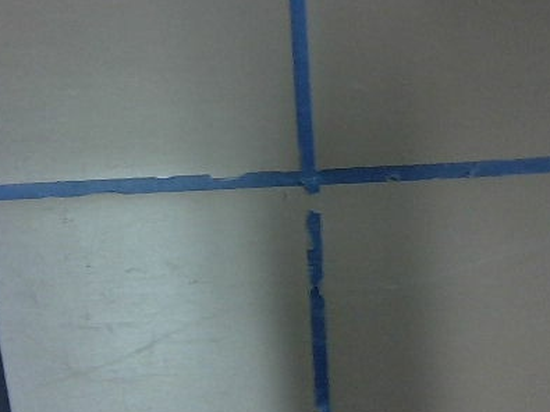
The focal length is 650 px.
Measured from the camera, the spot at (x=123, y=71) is 40.0 cm away.
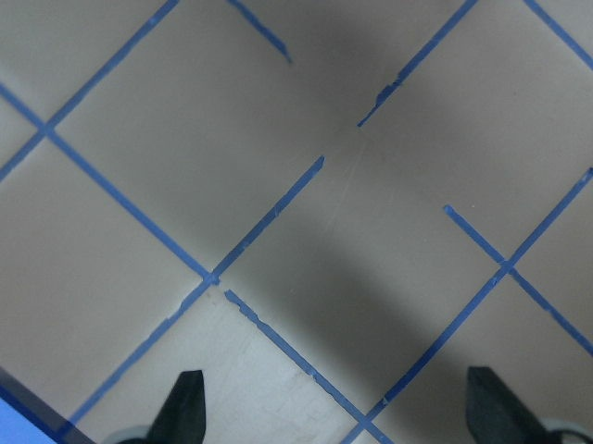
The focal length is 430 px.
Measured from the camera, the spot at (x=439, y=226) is 49.1 cm away.
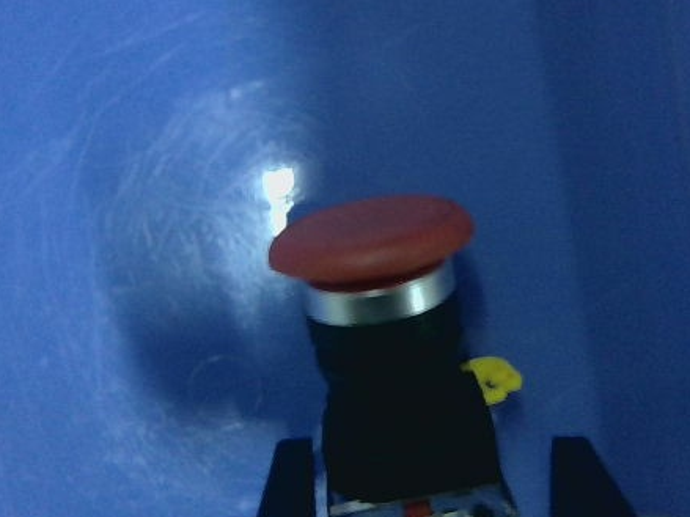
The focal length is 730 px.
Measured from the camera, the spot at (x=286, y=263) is 13.1 cm away.
